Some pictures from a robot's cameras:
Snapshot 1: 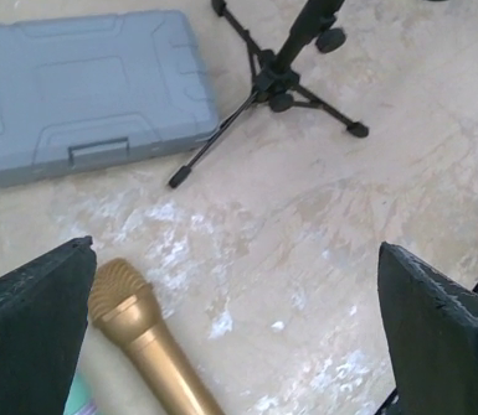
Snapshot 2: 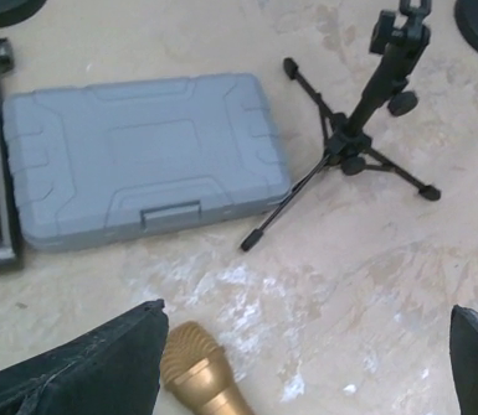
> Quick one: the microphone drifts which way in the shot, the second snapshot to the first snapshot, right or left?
left
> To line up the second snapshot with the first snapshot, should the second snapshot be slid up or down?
up
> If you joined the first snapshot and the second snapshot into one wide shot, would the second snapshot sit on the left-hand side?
yes
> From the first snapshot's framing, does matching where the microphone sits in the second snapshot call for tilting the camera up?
yes
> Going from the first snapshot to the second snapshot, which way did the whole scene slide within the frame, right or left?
right
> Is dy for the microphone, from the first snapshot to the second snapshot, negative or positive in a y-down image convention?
positive
